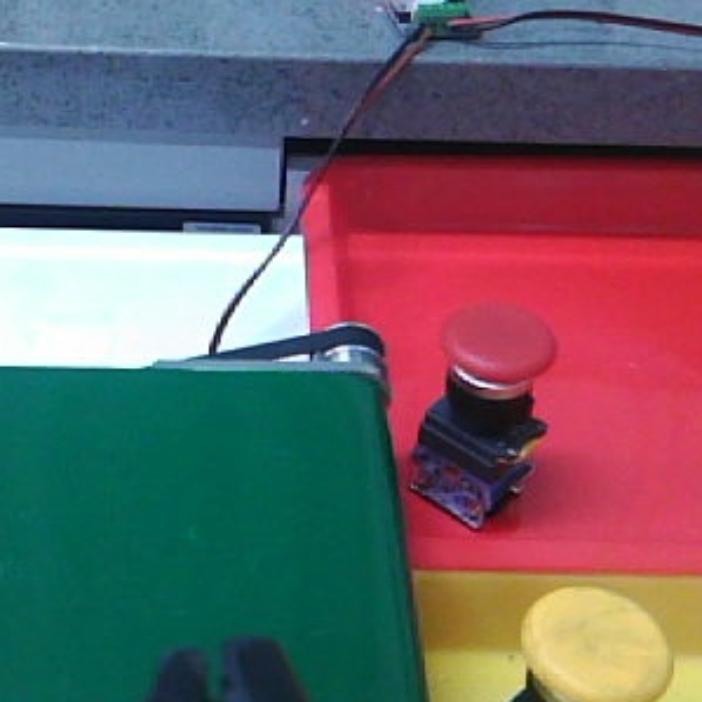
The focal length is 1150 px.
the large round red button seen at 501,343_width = 0.04 meters
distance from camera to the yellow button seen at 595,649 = 0.29 meters
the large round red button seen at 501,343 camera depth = 0.38 meters
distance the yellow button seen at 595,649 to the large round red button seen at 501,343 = 0.12 meters
